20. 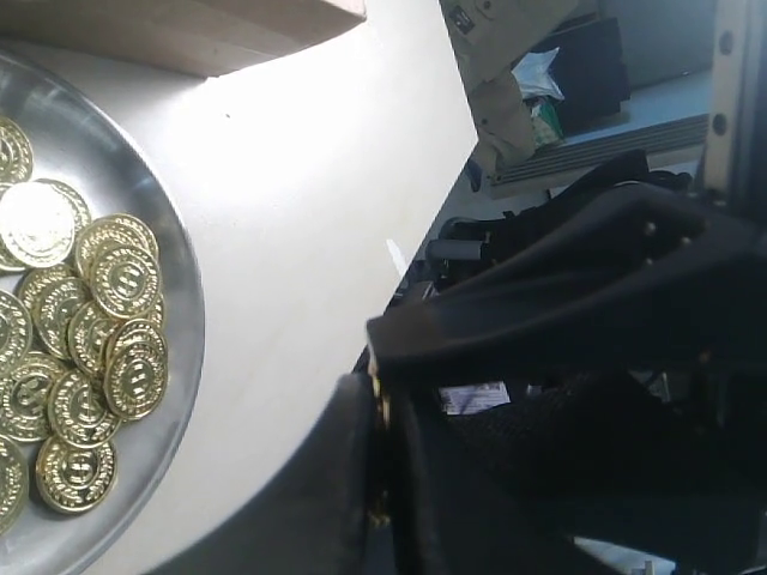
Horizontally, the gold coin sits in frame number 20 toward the left.
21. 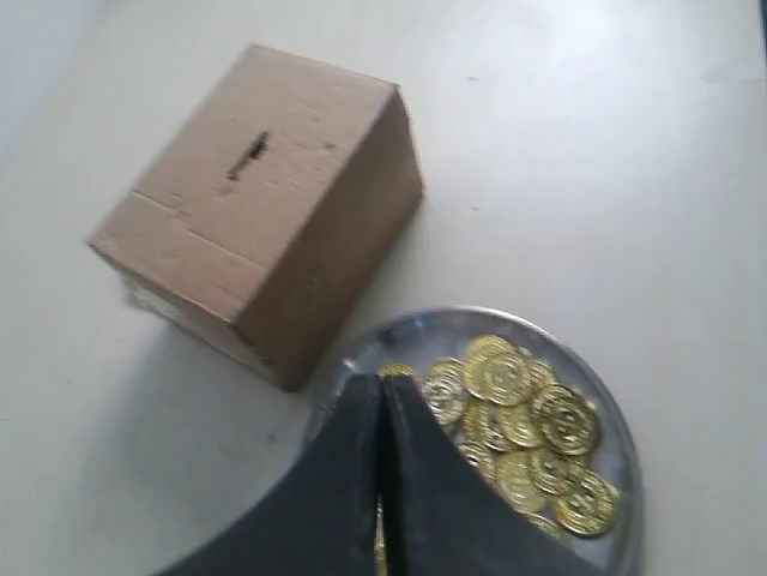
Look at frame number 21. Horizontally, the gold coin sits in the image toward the right.
